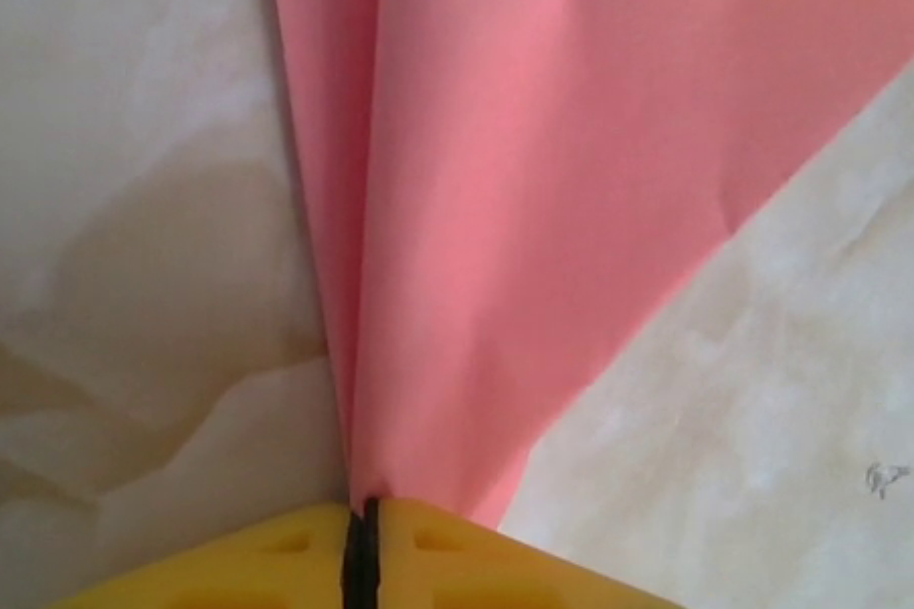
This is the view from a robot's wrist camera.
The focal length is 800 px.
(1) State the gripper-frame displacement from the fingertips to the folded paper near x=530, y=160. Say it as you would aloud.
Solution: Two centimetres to the right, four centimetres up, two centimetres forward.
